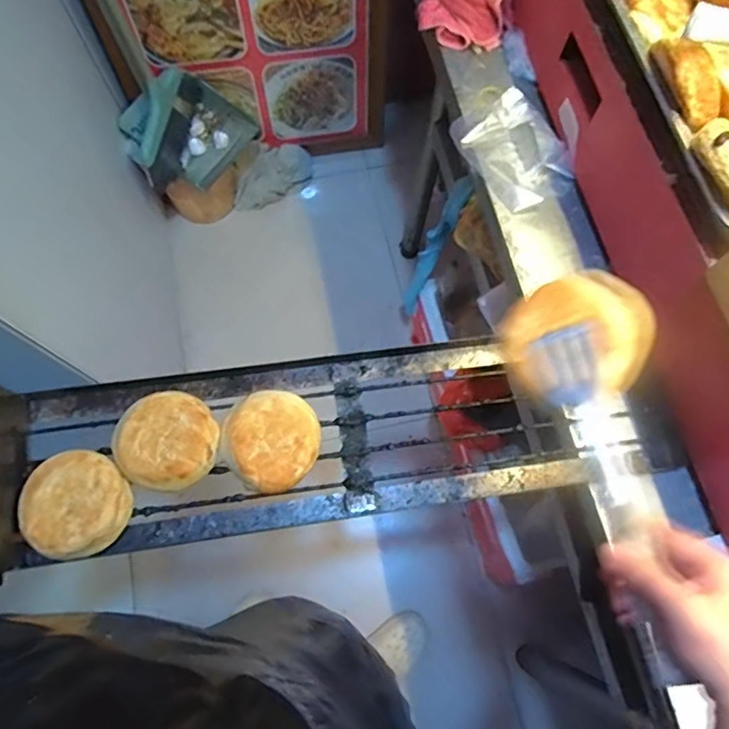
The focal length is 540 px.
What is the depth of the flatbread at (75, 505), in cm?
51.7
